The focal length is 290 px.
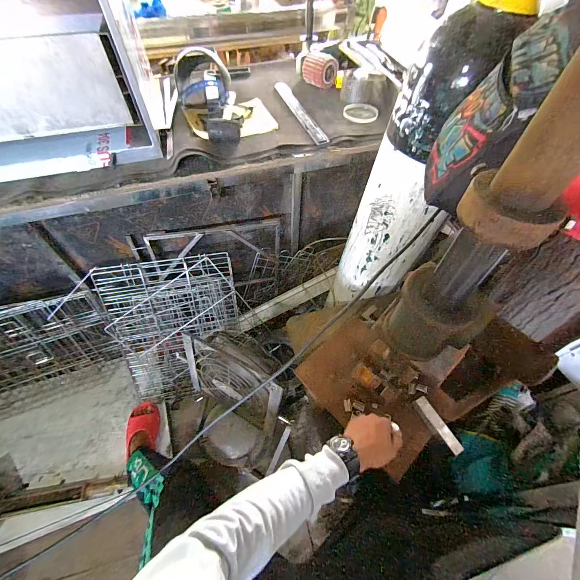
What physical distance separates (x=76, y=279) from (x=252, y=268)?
0.615 metres

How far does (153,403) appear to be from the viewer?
123.9 centimetres

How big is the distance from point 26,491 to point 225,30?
2554 millimetres

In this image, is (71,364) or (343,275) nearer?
(343,275)

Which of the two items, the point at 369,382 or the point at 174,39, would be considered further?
the point at 174,39

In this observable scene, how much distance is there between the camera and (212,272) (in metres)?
1.064

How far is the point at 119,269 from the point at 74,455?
0.730 meters

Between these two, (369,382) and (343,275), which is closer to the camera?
(369,382)

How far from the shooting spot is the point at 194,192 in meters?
0.876

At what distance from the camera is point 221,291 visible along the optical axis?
113.0 cm

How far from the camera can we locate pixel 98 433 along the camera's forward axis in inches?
44.98

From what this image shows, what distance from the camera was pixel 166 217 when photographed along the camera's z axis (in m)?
0.935

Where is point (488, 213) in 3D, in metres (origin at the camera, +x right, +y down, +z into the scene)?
(0.162, -0.063, 0.238)

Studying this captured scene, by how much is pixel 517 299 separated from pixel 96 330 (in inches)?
54.44

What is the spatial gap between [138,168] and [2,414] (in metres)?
1.084

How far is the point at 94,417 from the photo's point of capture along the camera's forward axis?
3.833 feet

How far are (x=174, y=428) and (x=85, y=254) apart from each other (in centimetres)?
73.9

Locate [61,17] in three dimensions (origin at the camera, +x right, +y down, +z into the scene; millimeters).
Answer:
(-945, -1125, 1211)

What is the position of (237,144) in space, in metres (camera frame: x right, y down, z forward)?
(-0.162, -0.449, 0.902)

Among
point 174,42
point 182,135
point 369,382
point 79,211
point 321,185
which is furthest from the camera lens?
point 174,42

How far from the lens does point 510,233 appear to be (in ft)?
0.780

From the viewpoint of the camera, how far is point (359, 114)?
3.318ft

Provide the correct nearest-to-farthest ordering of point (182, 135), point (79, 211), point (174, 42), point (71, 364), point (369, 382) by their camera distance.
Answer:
point (369, 382), point (79, 211), point (182, 135), point (71, 364), point (174, 42)
